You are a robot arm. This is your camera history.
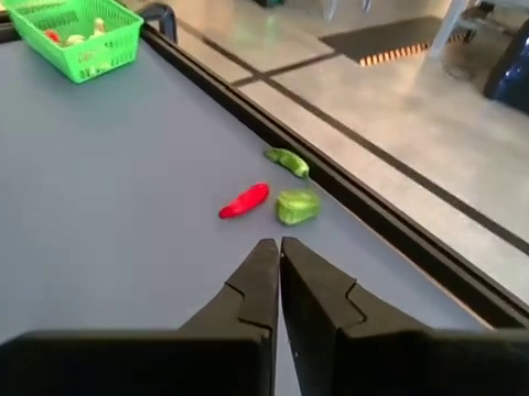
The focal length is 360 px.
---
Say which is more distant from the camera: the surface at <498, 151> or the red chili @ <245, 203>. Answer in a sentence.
It's the surface at <498, 151>.

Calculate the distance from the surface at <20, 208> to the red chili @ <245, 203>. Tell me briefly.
About 7.4 inches.

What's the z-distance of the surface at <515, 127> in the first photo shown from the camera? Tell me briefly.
About 80.4 inches from the camera.

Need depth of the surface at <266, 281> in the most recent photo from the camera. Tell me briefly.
Looks like 3.0 inches.

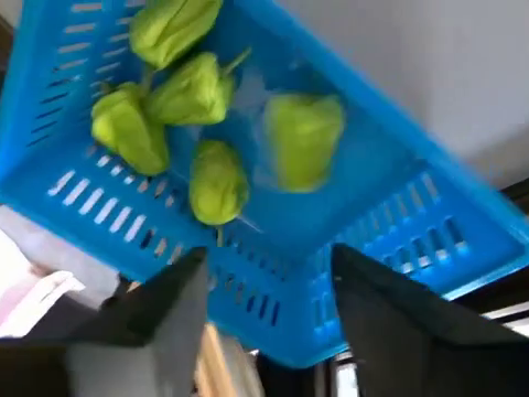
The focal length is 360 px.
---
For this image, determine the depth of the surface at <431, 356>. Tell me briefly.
Roughly 2.6 inches from the viewpoint.

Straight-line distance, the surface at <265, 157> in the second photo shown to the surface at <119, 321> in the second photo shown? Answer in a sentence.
That's roughly 4.8 inches.

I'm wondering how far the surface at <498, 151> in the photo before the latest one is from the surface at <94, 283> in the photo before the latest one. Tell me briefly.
roughly 81.0 inches

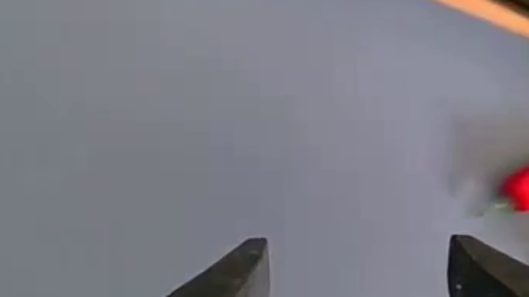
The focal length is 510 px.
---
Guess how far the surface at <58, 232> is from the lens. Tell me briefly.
7.4 inches from the camera.

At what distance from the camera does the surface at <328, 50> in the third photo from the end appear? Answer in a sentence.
Its depth is about 96.4 inches.

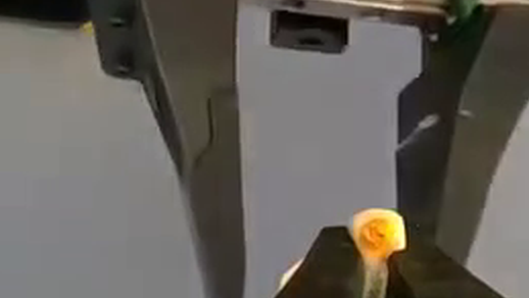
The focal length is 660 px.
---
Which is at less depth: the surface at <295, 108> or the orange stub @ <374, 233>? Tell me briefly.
The orange stub @ <374, 233>, by the look of it.

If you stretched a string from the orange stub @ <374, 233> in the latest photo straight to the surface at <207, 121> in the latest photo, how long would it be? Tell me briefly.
Around 1.9 inches, point to point.

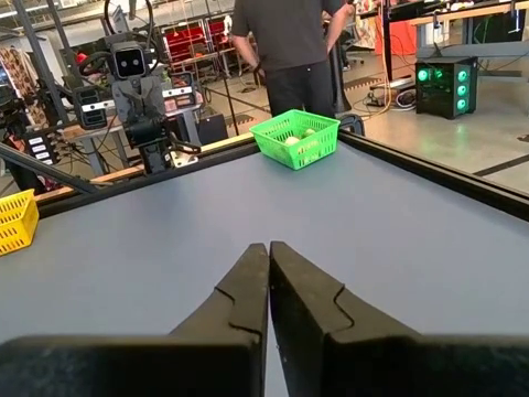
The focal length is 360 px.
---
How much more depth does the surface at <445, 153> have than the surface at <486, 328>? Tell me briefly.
Something like 89.5 inches.

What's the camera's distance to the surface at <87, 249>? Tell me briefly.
Maybe 20.6 inches.

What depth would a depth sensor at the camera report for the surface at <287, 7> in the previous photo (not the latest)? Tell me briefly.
Approximately 6.0 inches.

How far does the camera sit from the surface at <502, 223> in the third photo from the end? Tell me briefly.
Maybe 7.3 inches.

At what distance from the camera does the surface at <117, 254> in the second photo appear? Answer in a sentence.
I'd say 5.8 inches.

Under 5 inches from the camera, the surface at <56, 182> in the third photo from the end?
No.

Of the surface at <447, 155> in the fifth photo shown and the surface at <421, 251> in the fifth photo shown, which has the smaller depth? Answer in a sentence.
The nearer one is the surface at <421, 251> in the fifth photo shown.

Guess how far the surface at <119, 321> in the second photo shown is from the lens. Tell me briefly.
Maybe 2.3 inches.

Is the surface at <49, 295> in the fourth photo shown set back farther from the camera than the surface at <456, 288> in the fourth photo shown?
Yes.

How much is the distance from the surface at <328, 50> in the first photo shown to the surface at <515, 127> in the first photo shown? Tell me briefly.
approx 47.1 inches

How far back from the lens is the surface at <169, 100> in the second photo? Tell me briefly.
5.6 inches.

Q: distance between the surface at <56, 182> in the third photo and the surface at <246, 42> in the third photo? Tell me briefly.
Roughly 3.3 inches.

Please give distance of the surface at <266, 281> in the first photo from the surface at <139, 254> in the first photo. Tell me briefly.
Around 8.3 inches.

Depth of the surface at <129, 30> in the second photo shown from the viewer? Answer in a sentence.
It's roughly 5.1 inches from the lens.

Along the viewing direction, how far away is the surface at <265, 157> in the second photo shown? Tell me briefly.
Close to 6.7 inches.

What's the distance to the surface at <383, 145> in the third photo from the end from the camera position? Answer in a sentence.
I'd estimate 7.2 inches.

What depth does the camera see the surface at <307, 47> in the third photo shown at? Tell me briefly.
Estimated at 7.2 inches.

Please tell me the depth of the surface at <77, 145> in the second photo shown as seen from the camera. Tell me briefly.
Around 6.3 inches.

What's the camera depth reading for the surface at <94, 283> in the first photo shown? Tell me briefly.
Maybe 9.4 inches.

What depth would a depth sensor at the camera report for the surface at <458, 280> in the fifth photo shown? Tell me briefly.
Estimated at 13.1 inches.

